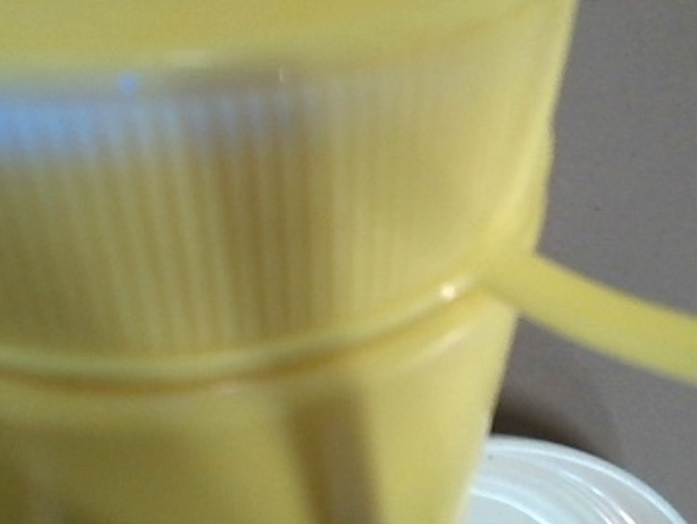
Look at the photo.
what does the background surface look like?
It's a plain, smooth-looking grey-brown surface.

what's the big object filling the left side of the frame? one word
container

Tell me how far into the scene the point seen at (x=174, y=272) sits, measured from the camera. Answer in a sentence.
I'd estimate 8.3 cm.

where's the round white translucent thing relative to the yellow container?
next to it, at lower right

